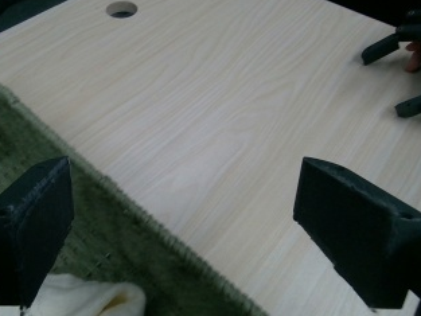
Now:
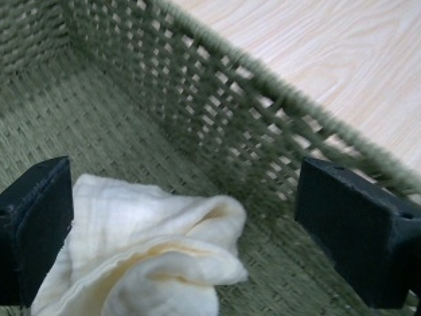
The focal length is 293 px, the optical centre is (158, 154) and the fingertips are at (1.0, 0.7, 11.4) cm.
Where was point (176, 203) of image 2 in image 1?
[81, 295]
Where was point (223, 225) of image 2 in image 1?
[123, 313]
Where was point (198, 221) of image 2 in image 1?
[100, 311]
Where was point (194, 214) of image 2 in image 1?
[95, 305]
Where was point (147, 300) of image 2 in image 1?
out of view
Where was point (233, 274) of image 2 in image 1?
out of view
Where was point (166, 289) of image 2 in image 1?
out of view
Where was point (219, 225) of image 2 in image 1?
[119, 314]
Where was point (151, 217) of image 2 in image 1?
[55, 314]
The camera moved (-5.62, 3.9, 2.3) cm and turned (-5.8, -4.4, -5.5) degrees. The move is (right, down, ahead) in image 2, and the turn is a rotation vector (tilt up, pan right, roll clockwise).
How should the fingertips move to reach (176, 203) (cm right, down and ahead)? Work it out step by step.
In image 1: (81, 295)
Lens distortion: small
With the camera's turn undone = (81, 295) rotated by (5.8, 4.4, 5.5) degrees = (96, 252)
Parallax in x = 96 - 176 = -80 px
Pixels from centre = 96 - 158 = -62 px
Depth = (focal length * move right - pixels from centre * move ahead) / parallax = (293 * (-5.62) - (-62) * 2.3) / (-80) = (-1646.66 - (-142.6)) / (-80) = -1504.06 / (-80) = 18.8 cm
Right of the camera = (x - centre x) * depth / focal length = (176 - 158) * 18.8 / 293 = 1.2 cm
Down from the camera = (y - centre y) * depth / focal length = (203 - 154) * 18.8 / 293 = 3.1 cm
Offset = (right, down, depth) - fingertips = (1.2, 3.1, 18.8) - (1.0, 0.7, 11.4) = (0.2, 2.4, 7.4) cm
Is that point where the fingertips would close? no
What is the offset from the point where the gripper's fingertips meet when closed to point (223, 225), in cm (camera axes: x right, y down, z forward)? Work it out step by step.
In image 1: (123, 313)
Lens distortion: small
With the camera's turn undone = (123, 313) rotated by (5.8, 4.4, 5.5) degrees = (134, 273)
Parallax in x = 134 - 223 = -89 px
Pixels from centre = 134 - 158 = -24 px
Depth = (focal length * move right - pixels from centre * move ahead) / parallax = (293 * (-5.62) - (-24) * 2.3) / (-89) = (-1646.66 - (-55.2)) / (-89) = -1591.46 / (-89) = 17.9 cm
Right of the camera = (x - centre x) * depth / focal length = (223 - 158) * 17.9 / 293 = 4.0 cm
Down from the camera = (y - centre y) * depth / focal length = (225 - 154) * 17.9 / 293 = 4.3 cm
Offset = (right, down, depth) - fingertips = (4.0, 4.3, 17.9) - (1.0, 0.7, 11.4) = (3.0, 3.6, 6.5) cm
Is that point where the fingertips would close? no
